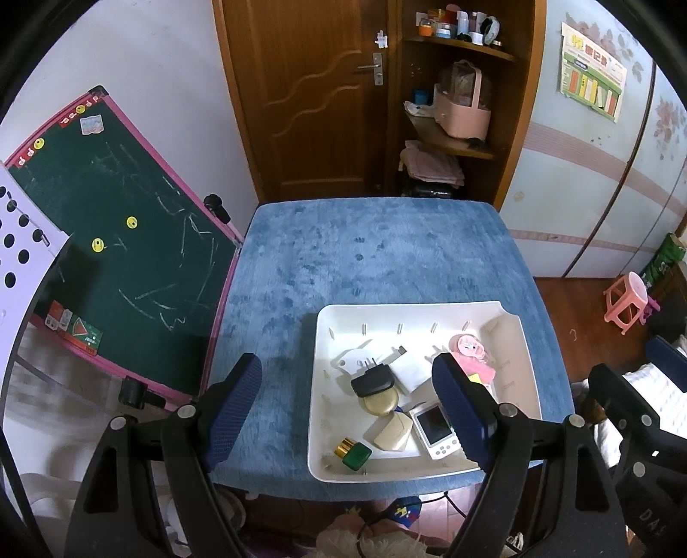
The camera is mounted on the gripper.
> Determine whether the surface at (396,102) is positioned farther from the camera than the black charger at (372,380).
yes
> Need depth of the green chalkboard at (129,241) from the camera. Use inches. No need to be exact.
In this image, the depth of the green chalkboard at (129,241) is roughly 16in.
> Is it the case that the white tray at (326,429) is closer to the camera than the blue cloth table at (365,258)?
yes
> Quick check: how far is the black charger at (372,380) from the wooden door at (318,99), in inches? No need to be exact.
Between the black charger at (372,380) and the wooden door at (318,99), the distance is 54in.
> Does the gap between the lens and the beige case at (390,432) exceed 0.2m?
yes
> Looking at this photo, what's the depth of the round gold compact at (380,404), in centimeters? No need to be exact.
From where the picture was taken, the round gold compact at (380,404) is about 36cm away.
